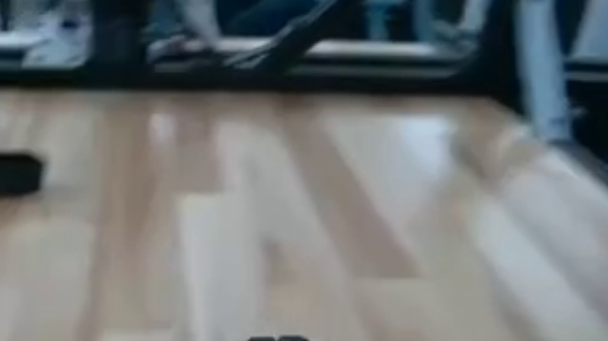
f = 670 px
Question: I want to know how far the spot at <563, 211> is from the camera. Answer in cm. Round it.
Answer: 48 cm

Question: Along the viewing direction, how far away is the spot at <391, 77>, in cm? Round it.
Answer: 67 cm

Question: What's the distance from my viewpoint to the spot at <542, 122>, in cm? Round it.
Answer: 61 cm

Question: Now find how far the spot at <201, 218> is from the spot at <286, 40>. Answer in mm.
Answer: 264 mm

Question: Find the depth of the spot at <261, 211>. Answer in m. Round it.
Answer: 0.44 m

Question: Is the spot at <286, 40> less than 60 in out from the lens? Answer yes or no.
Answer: yes

